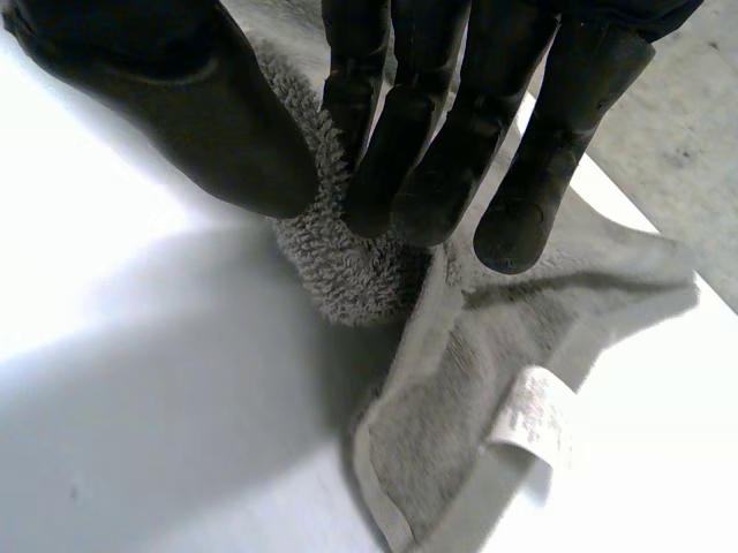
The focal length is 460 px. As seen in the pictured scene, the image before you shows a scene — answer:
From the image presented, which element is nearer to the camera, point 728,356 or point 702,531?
point 702,531

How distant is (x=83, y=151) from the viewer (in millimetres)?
233

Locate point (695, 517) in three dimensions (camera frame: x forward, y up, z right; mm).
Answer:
(289, -158, 212)

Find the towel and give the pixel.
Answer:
(347, 264)

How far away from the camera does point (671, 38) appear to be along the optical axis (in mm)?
521

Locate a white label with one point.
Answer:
(533, 421)

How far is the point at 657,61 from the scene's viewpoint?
53.4 cm

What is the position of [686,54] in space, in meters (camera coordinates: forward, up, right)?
(0.516, 0.251, 0.369)

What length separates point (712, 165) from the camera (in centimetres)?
52.2

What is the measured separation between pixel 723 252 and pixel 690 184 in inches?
3.50

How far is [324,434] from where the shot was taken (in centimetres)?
21.7

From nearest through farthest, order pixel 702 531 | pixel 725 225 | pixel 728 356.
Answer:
pixel 702 531 → pixel 728 356 → pixel 725 225

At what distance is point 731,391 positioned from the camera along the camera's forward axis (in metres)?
0.394

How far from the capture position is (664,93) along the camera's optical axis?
53.6 cm

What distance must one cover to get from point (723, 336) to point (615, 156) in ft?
0.854

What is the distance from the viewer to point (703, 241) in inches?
21.28

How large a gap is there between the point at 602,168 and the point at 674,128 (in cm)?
8.8

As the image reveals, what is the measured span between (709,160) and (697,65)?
0.109 metres
